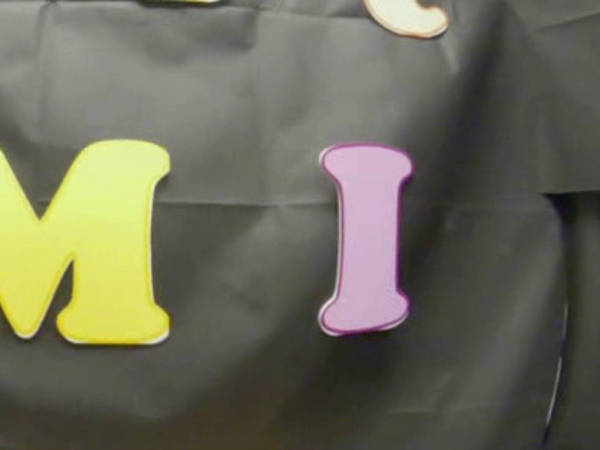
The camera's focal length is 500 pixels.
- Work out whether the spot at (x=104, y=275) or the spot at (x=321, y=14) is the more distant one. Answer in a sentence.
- The spot at (x=321, y=14) is further.
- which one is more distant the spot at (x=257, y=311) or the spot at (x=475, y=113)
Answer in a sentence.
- That would be the spot at (x=475, y=113).
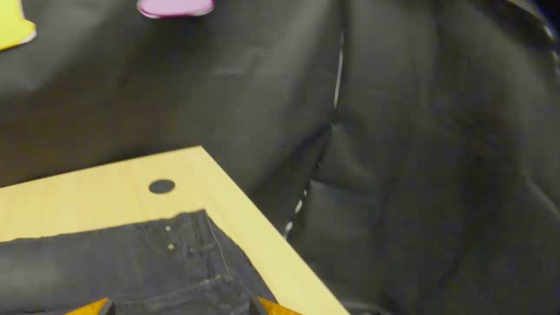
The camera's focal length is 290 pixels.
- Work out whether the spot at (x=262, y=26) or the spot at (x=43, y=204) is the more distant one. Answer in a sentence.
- The spot at (x=262, y=26) is further.
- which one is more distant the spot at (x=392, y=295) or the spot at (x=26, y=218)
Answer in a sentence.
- That would be the spot at (x=392, y=295).
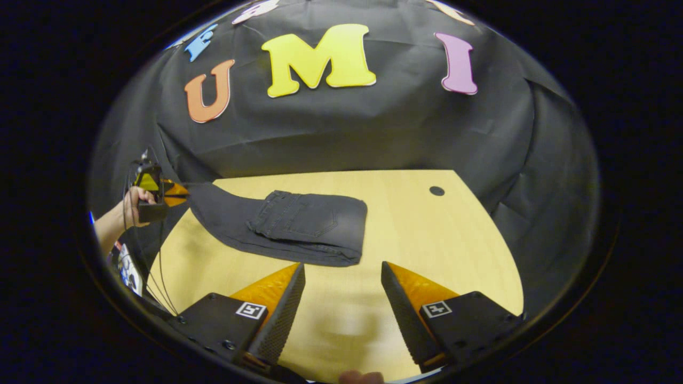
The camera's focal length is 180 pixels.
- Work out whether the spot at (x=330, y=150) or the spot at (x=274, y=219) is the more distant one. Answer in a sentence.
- The spot at (x=330, y=150) is further.
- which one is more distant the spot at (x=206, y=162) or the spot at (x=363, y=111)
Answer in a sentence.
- That would be the spot at (x=206, y=162).
